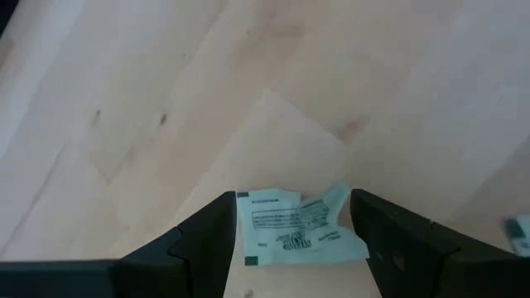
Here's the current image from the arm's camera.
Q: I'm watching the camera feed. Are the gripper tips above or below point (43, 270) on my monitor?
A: Above.
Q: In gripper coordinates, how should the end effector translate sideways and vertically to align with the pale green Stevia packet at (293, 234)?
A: Right 0.2 centimetres; down 2.2 centimetres.
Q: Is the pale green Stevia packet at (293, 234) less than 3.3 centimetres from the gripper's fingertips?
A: Yes.
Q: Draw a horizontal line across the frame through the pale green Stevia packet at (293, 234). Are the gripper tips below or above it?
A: Above.
